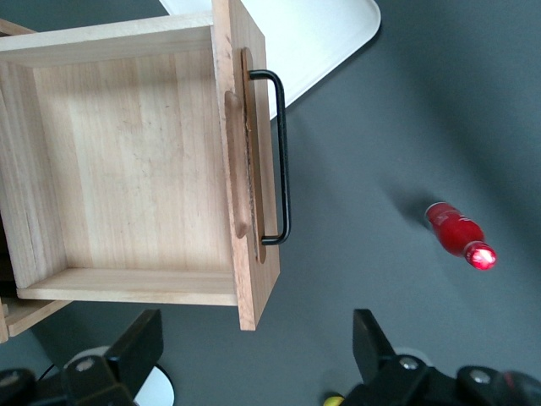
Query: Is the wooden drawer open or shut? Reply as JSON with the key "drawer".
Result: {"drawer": "open"}
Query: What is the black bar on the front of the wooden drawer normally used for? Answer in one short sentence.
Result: It is a handle for pulling the drawer open and pushing it shut.
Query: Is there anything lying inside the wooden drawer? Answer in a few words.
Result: No, it's empty.
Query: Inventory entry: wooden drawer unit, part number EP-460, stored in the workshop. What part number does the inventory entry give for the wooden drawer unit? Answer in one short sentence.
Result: The part number is EP-460.
Query: In the actual world, the drawer located at [139, 161] is how far from the handle located at [283, 161]? No need to be exact.
Result: 20 cm
